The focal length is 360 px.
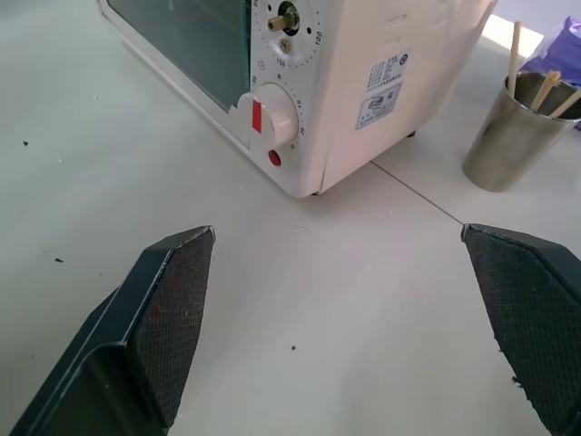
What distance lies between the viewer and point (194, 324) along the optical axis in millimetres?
84

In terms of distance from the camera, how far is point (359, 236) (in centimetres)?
27.9

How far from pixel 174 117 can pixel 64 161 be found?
103 mm

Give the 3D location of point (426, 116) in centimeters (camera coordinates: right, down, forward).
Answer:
(12.5, -9.0, 31.8)

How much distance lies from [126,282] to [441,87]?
30.5 cm

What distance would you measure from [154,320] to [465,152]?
1.200ft

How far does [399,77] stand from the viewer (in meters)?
0.237

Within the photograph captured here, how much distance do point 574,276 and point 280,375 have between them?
6.79 inches

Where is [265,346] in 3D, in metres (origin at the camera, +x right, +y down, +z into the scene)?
(-0.012, 0.078, 0.218)

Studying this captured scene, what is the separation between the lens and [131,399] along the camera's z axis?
6.2 centimetres

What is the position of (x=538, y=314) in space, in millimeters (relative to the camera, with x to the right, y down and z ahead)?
(51, 19, 71)

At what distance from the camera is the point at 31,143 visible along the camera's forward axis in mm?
302

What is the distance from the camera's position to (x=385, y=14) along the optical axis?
0.187 m

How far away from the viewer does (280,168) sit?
0.260 meters

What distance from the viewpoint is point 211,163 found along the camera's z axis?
1.018 feet

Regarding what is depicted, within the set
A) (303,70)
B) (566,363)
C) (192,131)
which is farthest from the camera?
(192,131)

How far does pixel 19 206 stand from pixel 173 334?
0.259 metres

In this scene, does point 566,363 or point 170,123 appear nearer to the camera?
point 566,363

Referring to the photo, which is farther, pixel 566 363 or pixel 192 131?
pixel 192 131

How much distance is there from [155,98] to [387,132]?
0.750 ft

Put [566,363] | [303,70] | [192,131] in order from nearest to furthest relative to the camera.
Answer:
[566,363] < [303,70] < [192,131]

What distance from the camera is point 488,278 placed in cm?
9.0

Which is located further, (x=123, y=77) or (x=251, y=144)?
(x=123, y=77)
